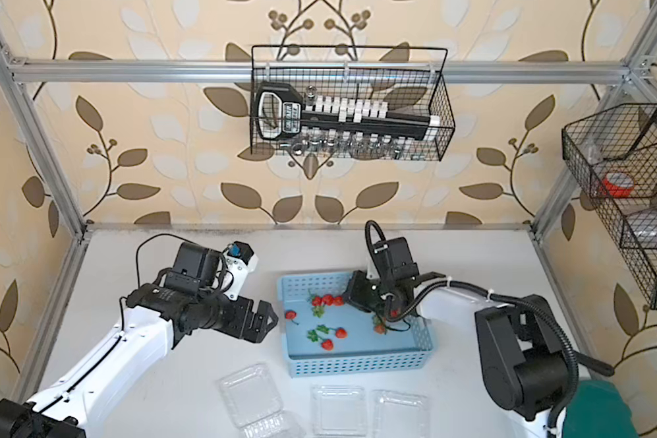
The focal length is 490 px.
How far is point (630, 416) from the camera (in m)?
0.870
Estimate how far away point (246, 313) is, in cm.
75.4
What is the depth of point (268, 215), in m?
1.258
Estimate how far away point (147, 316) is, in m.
0.586
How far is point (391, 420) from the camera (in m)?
0.912
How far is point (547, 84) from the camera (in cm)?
96.5
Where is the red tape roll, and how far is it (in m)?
(615, 185), 0.829 m
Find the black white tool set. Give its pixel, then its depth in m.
(308, 123), 0.874 m
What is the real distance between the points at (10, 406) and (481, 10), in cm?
95.0
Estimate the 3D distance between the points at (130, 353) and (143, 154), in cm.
69.6
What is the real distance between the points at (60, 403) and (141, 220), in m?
0.864
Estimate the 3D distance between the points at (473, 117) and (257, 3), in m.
0.508
